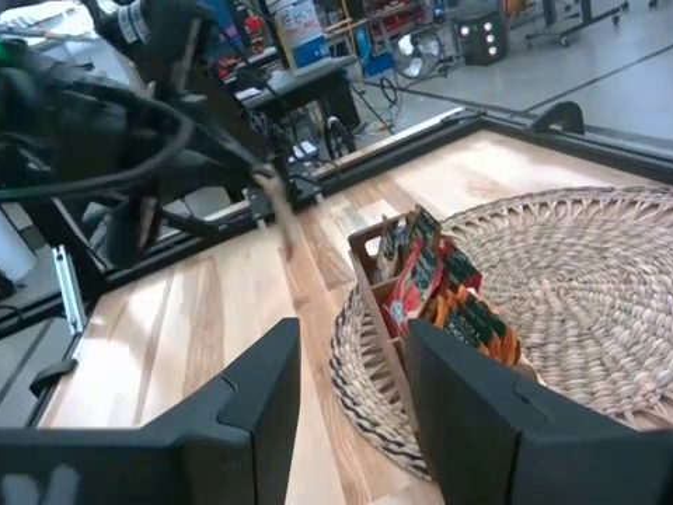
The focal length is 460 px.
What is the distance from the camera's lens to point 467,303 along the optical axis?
0.992ft

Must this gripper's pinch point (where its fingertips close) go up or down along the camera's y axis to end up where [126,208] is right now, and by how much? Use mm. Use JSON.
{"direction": "up", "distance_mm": 49}

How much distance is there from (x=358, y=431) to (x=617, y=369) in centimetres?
18.0

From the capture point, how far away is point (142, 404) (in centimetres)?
45.7

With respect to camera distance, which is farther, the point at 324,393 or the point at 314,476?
the point at 324,393

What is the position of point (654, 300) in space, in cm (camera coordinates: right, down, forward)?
(23.3, 3.6, 34.6)

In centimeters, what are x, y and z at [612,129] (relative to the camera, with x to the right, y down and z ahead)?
(156.1, -69.8, 266.7)

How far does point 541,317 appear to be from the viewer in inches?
14.52

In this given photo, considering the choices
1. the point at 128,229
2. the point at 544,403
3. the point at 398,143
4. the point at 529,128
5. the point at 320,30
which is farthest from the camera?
the point at 320,30

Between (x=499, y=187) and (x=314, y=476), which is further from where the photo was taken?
(x=499, y=187)

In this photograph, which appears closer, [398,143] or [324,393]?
[324,393]

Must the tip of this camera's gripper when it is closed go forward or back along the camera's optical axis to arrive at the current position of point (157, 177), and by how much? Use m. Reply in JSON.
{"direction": "forward", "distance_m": 0.183}

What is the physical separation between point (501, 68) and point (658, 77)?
1591mm

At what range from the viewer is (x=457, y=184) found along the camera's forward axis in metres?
0.643

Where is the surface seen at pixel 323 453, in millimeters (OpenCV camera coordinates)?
(-10, 148, 333)

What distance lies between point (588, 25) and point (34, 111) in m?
5.433

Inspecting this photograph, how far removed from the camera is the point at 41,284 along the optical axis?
343.2cm

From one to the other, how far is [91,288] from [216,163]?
0.573 meters

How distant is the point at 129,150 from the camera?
270mm

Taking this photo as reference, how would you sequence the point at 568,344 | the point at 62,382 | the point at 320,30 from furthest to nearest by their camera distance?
the point at 320,30
the point at 62,382
the point at 568,344

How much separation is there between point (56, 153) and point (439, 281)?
0.255m

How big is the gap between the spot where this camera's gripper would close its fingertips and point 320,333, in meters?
0.358

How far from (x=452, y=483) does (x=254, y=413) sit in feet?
0.138

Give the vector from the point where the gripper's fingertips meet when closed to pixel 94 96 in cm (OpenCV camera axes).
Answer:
(-14.9, -11.3, 15.4)

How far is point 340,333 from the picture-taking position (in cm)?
44.3

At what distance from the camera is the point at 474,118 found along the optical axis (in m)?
0.802

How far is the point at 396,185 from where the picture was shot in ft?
2.350
